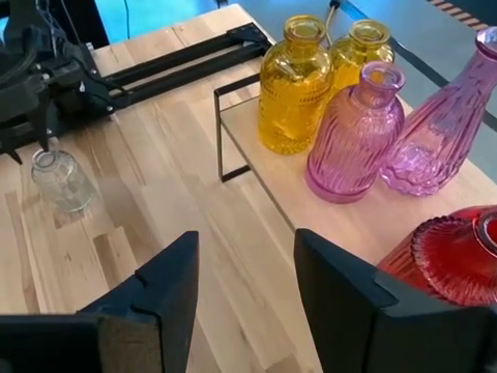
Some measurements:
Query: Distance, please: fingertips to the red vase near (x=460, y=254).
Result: 14.6 centimetres.
